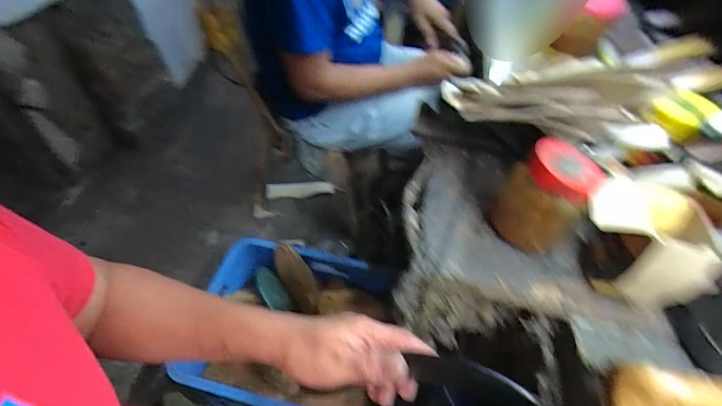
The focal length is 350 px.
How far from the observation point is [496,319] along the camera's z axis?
0.45 meters

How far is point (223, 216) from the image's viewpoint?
1.33 metres

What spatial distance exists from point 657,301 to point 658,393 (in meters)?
0.11

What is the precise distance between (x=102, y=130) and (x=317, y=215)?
885 mm

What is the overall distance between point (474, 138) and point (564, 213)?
0.21 metres

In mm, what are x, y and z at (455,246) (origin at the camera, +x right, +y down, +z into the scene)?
(111, 51, 408)

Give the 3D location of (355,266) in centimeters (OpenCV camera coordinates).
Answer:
(-1.4, 16.8, 91.6)

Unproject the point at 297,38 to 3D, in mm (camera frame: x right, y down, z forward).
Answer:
(-153, -399, 844)

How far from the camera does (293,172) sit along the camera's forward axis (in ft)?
4.69

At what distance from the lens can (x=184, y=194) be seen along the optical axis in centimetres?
139.4

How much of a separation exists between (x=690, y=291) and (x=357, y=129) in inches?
27.29

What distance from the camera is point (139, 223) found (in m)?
1.30

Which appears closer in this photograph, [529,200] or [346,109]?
[529,200]

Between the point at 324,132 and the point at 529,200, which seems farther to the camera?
the point at 324,132

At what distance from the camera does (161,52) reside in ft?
5.01

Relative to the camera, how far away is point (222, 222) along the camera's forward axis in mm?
1309

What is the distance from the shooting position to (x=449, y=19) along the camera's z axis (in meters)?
0.95

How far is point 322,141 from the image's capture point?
91.7 cm

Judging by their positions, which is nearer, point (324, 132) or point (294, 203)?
point (324, 132)

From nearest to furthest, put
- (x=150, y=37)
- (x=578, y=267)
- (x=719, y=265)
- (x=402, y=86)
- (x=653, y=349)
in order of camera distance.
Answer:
(x=719, y=265)
(x=653, y=349)
(x=578, y=267)
(x=402, y=86)
(x=150, y=37)

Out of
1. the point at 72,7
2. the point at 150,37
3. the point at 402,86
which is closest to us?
the point at 402,86

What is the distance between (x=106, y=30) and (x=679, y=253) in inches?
65.44

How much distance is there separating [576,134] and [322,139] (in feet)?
2.02
